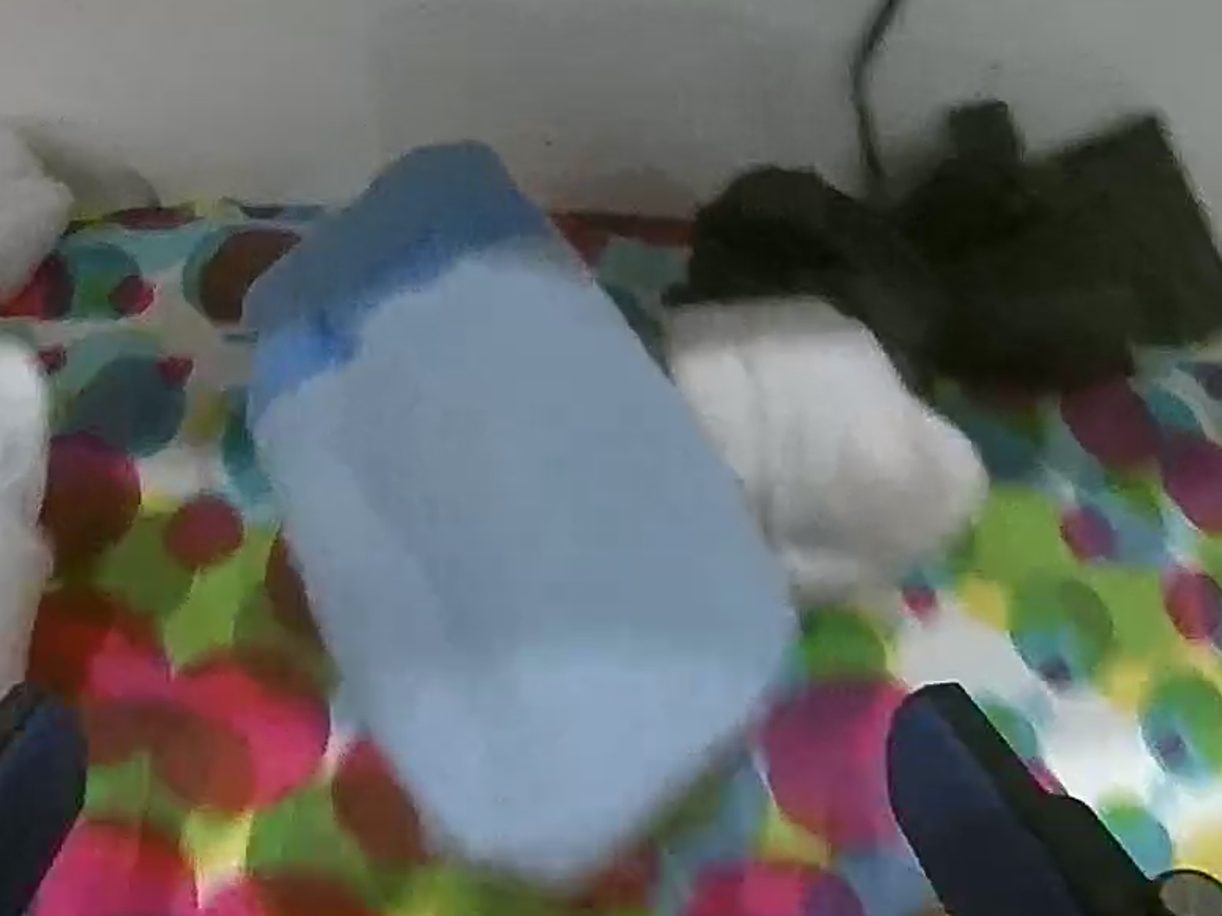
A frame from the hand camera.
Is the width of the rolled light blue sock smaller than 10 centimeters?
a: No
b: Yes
b

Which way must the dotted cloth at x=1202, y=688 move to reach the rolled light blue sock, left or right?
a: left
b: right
a

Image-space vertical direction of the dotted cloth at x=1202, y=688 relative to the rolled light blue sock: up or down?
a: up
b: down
b

